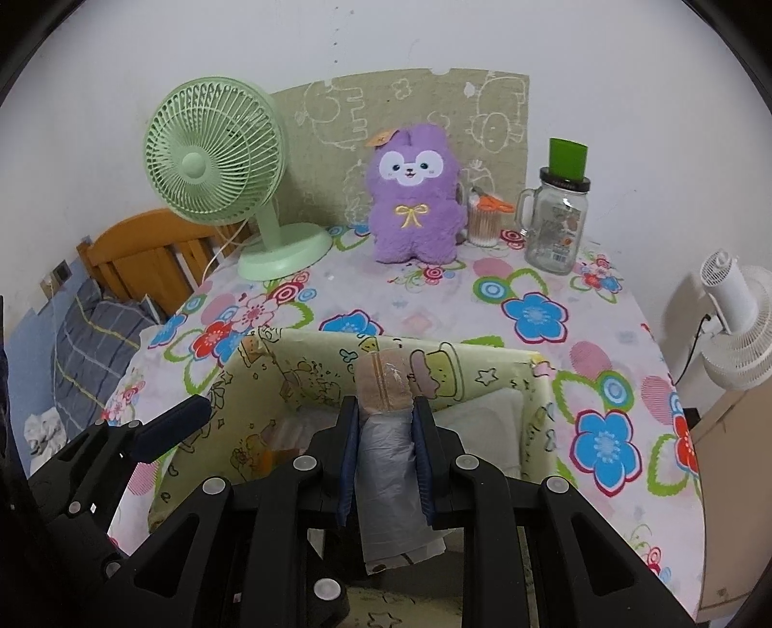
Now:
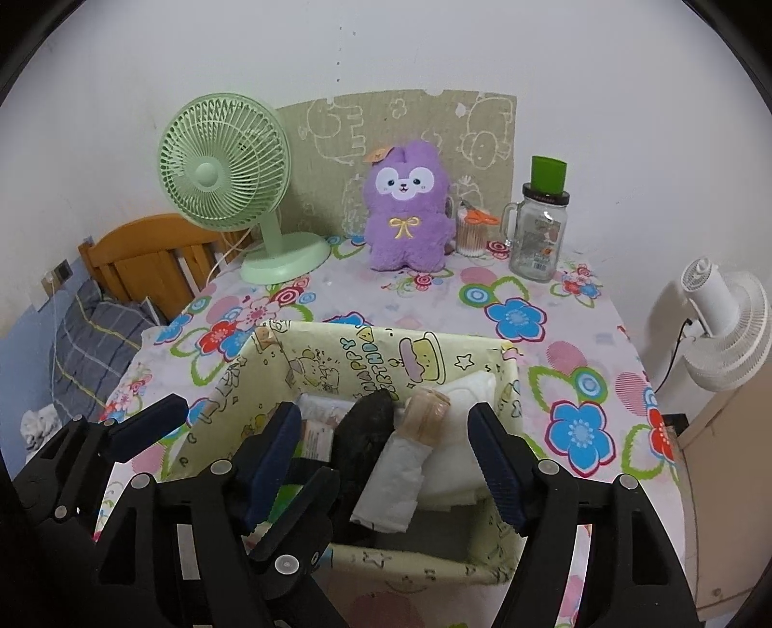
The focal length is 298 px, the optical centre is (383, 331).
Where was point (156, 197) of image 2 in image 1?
[151, 192]
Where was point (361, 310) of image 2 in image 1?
[365, 307]
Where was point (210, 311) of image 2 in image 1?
[204, 311]
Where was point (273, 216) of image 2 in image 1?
[270, 206]
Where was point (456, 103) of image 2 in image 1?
[464, 83]
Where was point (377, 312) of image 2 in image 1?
[383, 309]
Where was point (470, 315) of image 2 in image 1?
[486, 312]
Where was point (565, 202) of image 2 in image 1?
[585, 188]
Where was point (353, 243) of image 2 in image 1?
[357, 233]
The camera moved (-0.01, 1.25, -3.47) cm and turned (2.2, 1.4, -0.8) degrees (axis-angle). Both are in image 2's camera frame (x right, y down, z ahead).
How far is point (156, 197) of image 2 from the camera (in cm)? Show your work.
Match in image 1: (151, 192)
Lens distortion: too large to triangulate
Estimated depth ≈ 55.5 cm
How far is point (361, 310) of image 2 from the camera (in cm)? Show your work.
Match in image 1: (365, 307)
Lens distortion: small
Without the rotation = (365, 307) rotated by (-2.2, -1.4, 0.8) degrees = (358, 318)
Disparity in y = 318 − 310 = 8 px, too small to triangulate
Estimated depth ≈ 38.9 cm
